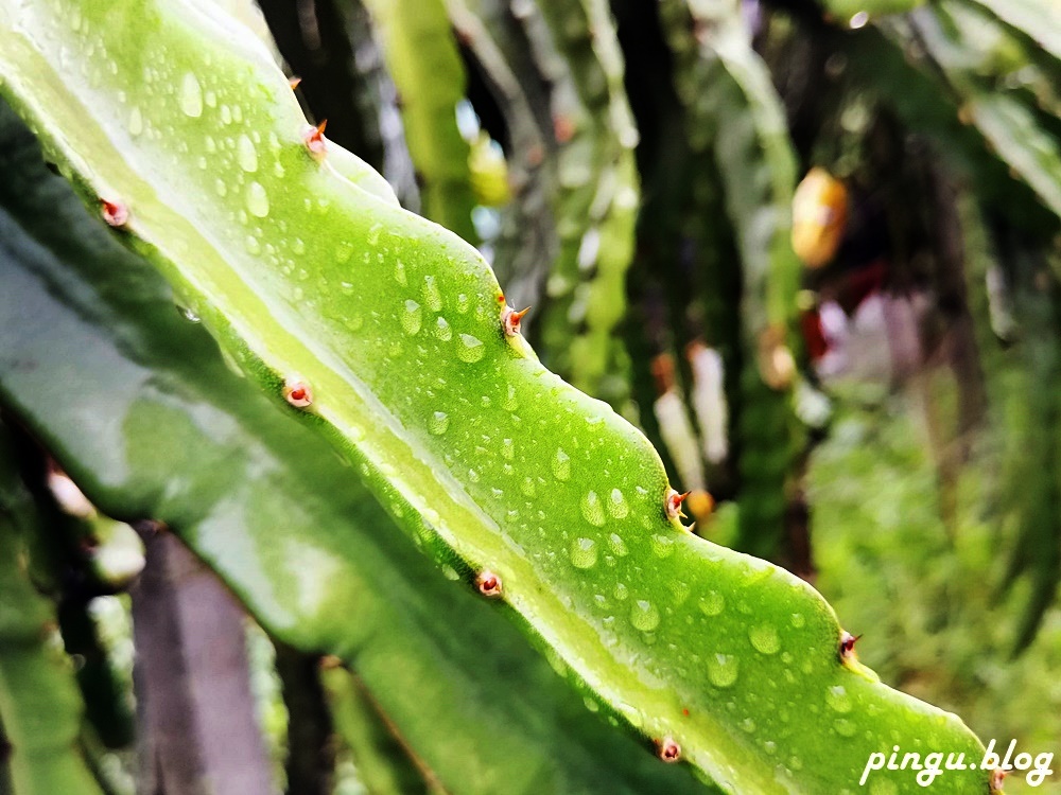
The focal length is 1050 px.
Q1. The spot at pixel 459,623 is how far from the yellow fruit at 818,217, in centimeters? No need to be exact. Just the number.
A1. 36

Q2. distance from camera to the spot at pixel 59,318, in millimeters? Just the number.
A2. 248

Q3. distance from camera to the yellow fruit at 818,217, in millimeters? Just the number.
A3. 529

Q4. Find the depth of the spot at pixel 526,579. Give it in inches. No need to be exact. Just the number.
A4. 9

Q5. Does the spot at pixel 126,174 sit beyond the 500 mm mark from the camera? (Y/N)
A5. N

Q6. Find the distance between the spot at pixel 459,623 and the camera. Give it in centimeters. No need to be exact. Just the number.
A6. 24

